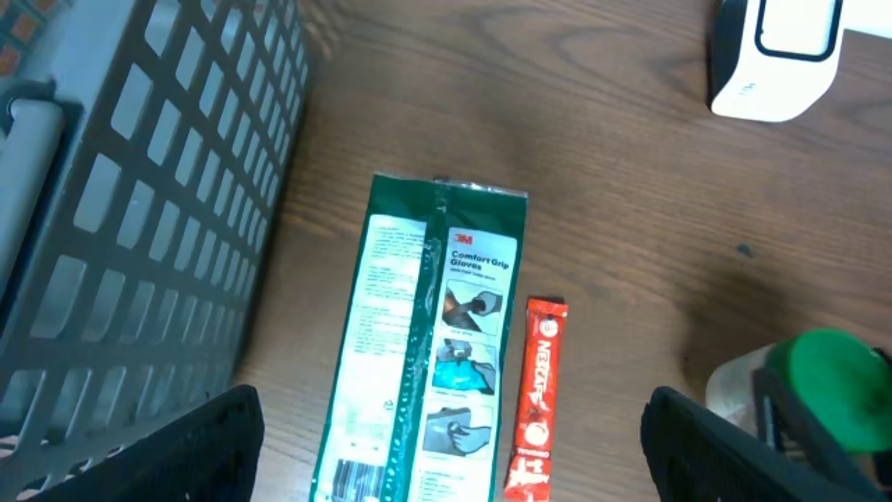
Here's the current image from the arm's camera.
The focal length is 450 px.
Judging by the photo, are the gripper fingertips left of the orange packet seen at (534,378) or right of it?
Left.

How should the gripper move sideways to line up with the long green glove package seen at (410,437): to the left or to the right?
Left.

